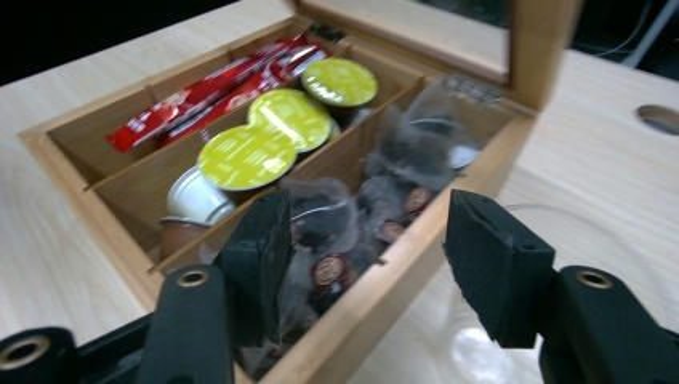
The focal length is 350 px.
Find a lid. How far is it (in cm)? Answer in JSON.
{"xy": [245, 157], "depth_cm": 18.4}
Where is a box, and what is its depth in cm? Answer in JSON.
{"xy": [114, 183], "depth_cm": 18.7}
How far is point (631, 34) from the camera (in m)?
1.645
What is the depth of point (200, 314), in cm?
5.6
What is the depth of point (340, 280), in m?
0.166
